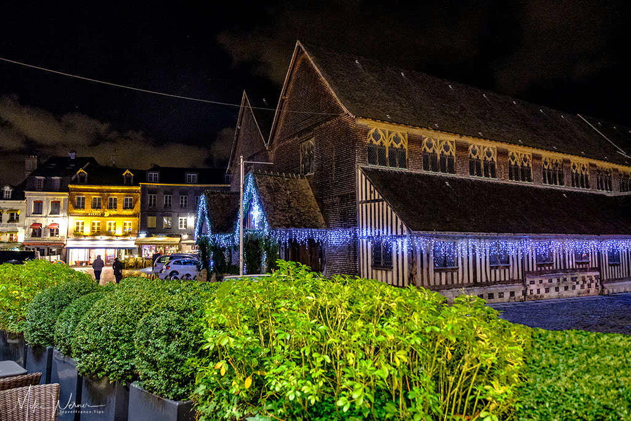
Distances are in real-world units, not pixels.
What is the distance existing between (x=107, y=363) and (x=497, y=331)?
15.7 feet

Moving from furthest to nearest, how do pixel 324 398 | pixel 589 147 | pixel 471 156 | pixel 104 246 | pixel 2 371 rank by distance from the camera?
pixel 104 246 → pixel 589 147 → pixel 471 156 → pixel 2 371 → pixel 324 398

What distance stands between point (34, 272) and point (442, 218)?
1357 cm

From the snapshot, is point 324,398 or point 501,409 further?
point 324,398

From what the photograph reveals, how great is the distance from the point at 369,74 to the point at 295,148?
5726 millimetres

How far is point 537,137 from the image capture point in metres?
25.0

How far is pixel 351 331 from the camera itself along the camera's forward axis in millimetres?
3811

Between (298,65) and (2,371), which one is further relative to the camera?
(298,65)

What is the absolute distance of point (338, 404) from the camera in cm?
310

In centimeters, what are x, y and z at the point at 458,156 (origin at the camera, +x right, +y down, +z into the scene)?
(737, -279, 2181)

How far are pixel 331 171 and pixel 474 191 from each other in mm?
7125

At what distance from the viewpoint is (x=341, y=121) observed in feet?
64.1

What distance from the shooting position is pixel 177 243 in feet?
162

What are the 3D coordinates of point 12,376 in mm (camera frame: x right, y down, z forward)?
(-4018, 2207, 5625)

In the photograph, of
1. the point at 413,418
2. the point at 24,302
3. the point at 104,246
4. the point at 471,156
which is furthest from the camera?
the point at 104,246

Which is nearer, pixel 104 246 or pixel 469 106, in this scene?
pixel 469 106

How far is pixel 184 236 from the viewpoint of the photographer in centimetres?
5169

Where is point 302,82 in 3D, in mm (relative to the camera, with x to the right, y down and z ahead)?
(-686, -6962, 23031)

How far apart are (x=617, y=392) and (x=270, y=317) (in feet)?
9.87

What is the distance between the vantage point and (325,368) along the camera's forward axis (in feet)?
13.1

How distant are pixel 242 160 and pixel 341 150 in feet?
17.0

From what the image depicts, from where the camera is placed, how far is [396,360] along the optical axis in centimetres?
319

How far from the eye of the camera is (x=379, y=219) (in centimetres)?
1730
